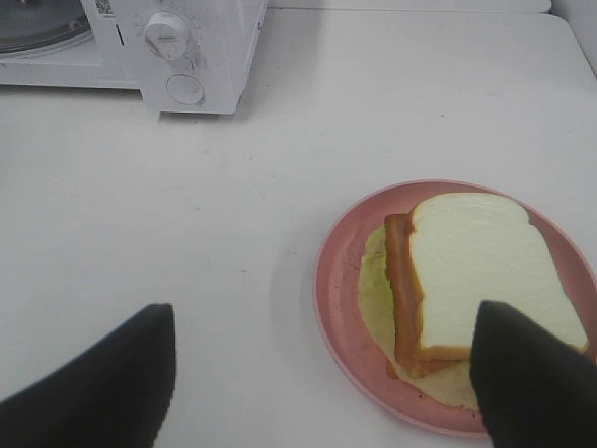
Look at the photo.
In the direction the gripper is pointing, how far off is the sandwich @ (488, 268)? [cm]
Answer:
20.5 centimeters
How far must you still advance to be level with the round pink plate @ (340, 288)? [cm]
Answer:
23.4 centimeters
Which way is the round pink plate @ (340, 288) from the gripper, left or right?
Answer:
right
Where's the sandwich @ (488, 268) relative to the claw, left or right?
Answer:
right
